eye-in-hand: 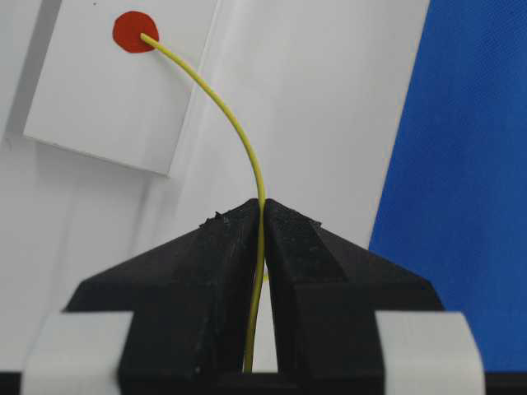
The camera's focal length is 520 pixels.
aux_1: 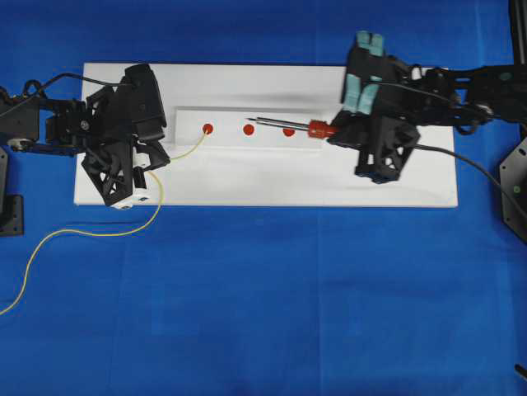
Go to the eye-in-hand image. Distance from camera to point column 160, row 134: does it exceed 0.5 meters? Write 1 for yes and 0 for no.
0
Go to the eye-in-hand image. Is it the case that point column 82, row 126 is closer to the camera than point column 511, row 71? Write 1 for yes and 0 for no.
1
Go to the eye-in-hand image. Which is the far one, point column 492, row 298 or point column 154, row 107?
point column 492, row 298
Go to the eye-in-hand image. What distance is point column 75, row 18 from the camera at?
approximately 0.190 meters
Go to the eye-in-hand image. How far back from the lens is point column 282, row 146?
approximately 0.218 meters
